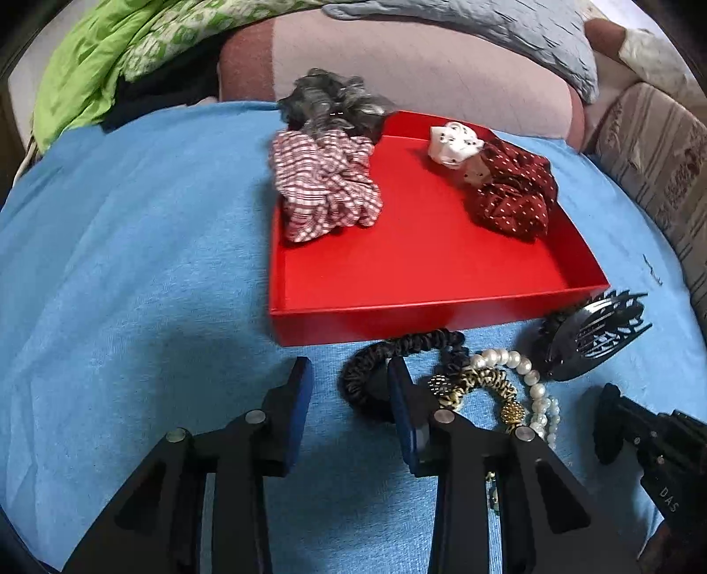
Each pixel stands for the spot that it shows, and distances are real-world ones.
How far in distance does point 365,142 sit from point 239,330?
0.490 ft

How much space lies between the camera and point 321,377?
0.125m

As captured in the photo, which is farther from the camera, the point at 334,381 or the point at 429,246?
the point at 429,246

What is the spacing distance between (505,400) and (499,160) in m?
0.179

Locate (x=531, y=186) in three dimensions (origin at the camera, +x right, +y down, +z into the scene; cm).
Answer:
(14.5, -8.8, 17.1)

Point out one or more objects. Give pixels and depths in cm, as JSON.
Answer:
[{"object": "red tray", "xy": [420, 264], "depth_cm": 16.7}]

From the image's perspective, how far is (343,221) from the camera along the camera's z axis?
0.158m

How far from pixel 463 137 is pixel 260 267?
0.760ft

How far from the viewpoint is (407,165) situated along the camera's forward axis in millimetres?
232

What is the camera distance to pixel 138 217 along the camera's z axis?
0.168 metres

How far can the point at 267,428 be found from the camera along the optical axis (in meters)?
0.075

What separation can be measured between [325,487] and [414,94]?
1.637ft

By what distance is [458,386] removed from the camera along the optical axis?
12.1 centimetres

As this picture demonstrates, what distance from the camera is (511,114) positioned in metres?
0.372

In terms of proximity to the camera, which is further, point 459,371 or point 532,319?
point 532,319

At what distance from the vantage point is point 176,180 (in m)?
0.198

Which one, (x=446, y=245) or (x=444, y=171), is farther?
(x=444, y=171)

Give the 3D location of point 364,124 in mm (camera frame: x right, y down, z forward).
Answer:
(11, -149, 204)
